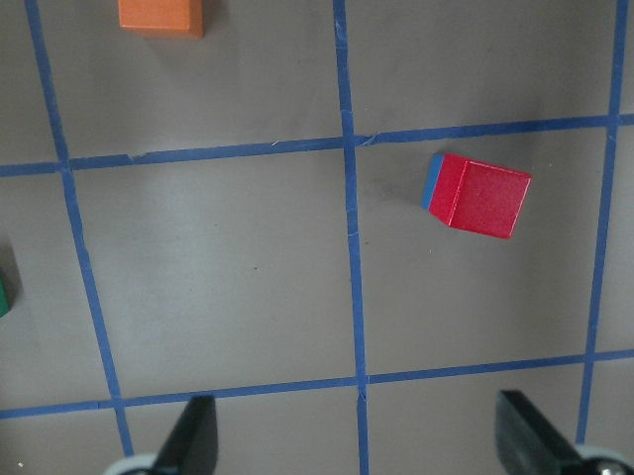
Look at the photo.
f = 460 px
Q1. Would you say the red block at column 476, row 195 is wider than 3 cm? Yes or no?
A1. yes

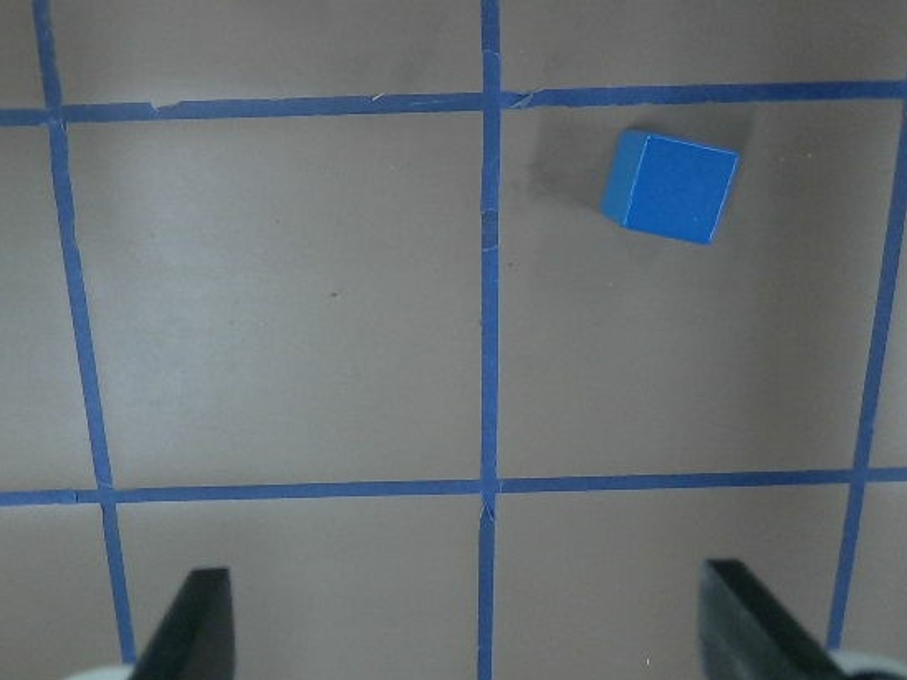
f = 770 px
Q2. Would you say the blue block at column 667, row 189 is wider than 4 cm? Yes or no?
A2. yes

